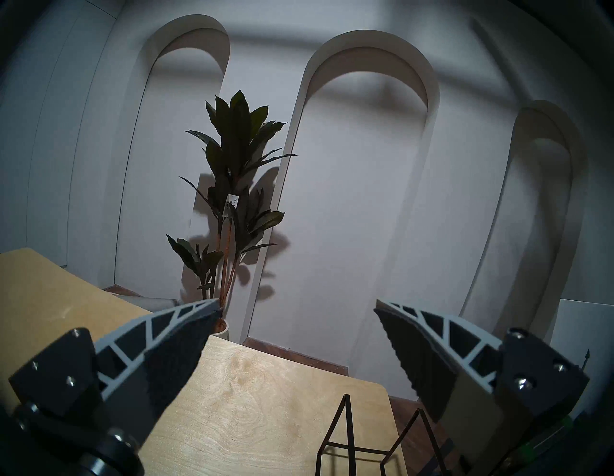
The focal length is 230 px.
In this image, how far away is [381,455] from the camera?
1.045 feet

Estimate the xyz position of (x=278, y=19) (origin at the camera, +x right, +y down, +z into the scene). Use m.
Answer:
(-0.153, -1.354, 1.245)

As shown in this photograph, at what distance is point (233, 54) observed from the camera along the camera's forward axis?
1306 millimetres

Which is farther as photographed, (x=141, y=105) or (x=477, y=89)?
(x=141, y=105)

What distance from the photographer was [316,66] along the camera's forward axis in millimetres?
1385

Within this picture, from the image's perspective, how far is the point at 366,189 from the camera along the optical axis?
149.5 centimetres

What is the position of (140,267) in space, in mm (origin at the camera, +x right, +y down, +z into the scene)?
(-1343, 253, 1800)

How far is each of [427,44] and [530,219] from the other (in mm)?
1350

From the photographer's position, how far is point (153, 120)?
5.316ft

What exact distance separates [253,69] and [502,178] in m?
1.614

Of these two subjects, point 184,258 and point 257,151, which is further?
point 257,151

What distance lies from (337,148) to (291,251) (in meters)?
0.753

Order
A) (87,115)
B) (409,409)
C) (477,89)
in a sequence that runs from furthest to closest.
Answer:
(87,115)
(409,409)
(477,89)

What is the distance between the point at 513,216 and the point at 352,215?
1120mm

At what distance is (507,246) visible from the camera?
4.652 feet

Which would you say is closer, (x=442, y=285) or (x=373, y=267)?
(x=442, y=285)

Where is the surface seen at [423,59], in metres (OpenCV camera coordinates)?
(0.716, -1.054, 1.206)

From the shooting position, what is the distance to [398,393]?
4.706 feet

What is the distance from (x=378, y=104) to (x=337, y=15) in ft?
1.980

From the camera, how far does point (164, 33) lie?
4.620 feet

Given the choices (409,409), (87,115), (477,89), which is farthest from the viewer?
(87,115)

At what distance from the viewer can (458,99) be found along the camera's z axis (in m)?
1.184

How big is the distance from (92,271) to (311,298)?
1.785 m
